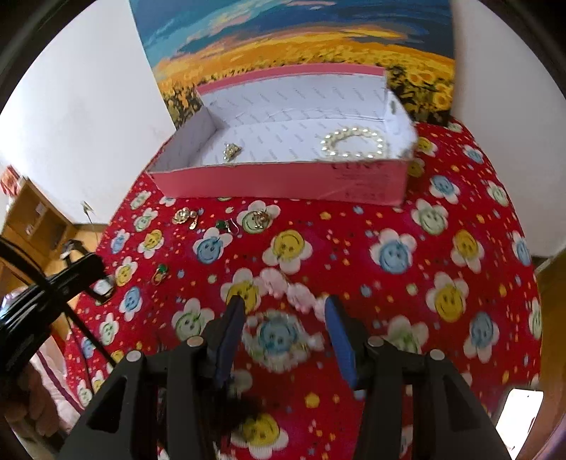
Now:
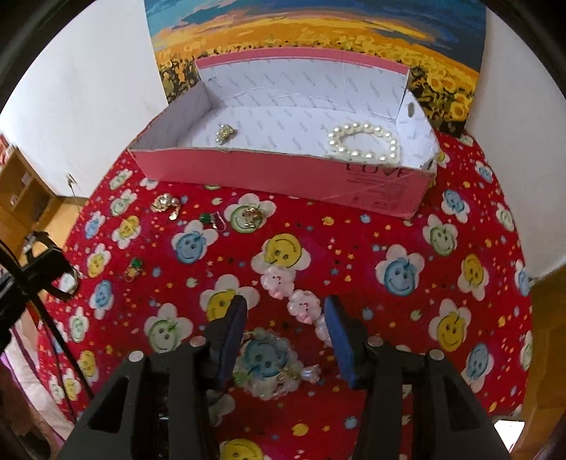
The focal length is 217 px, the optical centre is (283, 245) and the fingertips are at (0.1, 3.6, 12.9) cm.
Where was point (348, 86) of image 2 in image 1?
[334, 94]
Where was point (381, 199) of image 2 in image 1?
[369, 191]
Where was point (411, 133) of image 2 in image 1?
[397, 129]
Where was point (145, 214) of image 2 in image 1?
[167, 227]
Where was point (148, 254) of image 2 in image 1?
[172, 260]
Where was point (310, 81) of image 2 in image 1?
[301, 95]
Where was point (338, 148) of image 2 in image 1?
[330, 152]
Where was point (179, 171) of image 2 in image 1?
[194, 188]
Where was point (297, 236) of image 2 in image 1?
[299, 231]
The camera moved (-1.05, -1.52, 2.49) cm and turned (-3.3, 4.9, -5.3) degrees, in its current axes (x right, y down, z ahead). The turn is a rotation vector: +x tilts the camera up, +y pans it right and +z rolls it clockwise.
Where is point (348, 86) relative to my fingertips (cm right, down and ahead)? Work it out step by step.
Same point in image 1: (334, 94)
Lens distortion: large, but it mostly cancels out here
Without the rotation = (334, 94) rotated by (3.3, -4.9, 5.3) degrees = (331, 83)
Parallax in x = 331 - 348 = -17 px
Pixels from centre = 331 - 283 = 48 px
Depth = (focal length × move right - pixels from centre × move ahead) / parallax = (217 × (-1.05) - 48 × 2.49) / (-17) = (-227.85 - 119.52) / (-17) = -347.37 / (-17) = 20.4 cm
Right of the camera ≈ 7.9 cm
Down from the camera ≈ -19.5 cm
Offset = (right, down, depth) - fingertips = (7.9, -19.5, 20.4) - (0.1, 3.6, 12.9) = (7.8, -23.1, 7.5) cm
Is that point where the fingertips would close? no
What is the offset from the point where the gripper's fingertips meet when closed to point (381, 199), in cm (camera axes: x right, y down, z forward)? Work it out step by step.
Same point in image 1: (369, 191)
Lens distortion: small
Without the rotation = (369, 191) rotated by (3.3, -4.9, 5.3) degrees = (354, 187)
Parallax in x = 354 - 381 = -27 px
Pixels from centre = 354 - 283 = 71 px
Depth = (focal length × move right - pixels from centre × move ahead) / parallax = (217 × (-1.05) - 71 × 2.49) / (-27) = (-227.85 - 176.79) / (-27) = -404.64 / (-27) = 15.0 cm
Right of the camera ≈ 7.4 cm
Down from the camera ≈ -3.5 cm
Offset = (right, down, depth) - fingertips = (7.4, -3.5, 15.0) - (0.1, 3.6, 12.9) = (7.3, -7.1, 2.1) cm
Is that point where the fingertips would close? no
